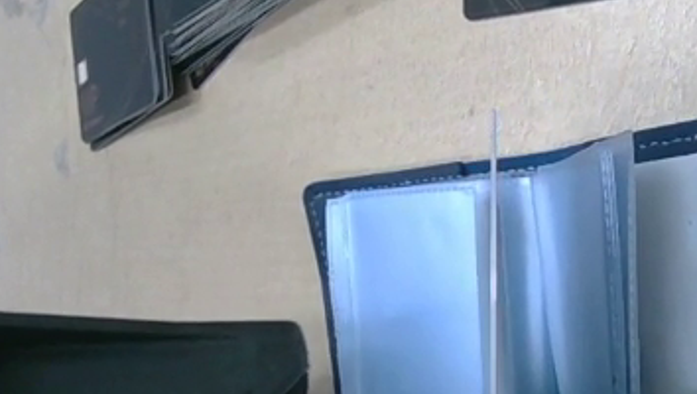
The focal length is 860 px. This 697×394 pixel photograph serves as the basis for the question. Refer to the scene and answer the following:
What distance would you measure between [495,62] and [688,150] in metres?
0.078

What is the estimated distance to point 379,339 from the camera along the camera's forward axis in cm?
18.7

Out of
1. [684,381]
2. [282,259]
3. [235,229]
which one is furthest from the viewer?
[235,229]

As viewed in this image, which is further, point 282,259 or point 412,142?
point 282,259

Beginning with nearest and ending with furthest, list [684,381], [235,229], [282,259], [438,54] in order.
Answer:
[684,381] < [438,54] < [282,259] < [235,229]

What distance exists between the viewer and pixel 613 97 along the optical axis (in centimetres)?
17.7

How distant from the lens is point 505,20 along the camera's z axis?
0.202m

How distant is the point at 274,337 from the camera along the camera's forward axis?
204 millimetres

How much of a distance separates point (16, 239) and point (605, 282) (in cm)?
38.8

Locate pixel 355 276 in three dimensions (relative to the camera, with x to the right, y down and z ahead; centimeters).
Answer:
(0.2, 1.8, 19.0)

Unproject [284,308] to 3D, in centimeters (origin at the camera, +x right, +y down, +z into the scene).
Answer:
(-1.9, 3.5, 27.5)

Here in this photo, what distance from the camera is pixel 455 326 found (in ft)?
0.556

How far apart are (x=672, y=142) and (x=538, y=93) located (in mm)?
61

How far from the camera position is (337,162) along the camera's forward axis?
253 mm

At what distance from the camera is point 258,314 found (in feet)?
0.945

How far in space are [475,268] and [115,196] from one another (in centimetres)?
23.8

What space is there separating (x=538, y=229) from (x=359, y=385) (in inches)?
2.65

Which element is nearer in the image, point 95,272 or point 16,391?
point 16,391

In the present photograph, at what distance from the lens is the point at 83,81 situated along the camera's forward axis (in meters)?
0.381

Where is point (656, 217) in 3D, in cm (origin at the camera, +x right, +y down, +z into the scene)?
(4.9, 0.3, 13.1)

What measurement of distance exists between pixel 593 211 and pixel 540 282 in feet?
0.060

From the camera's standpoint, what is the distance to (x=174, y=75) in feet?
1.060
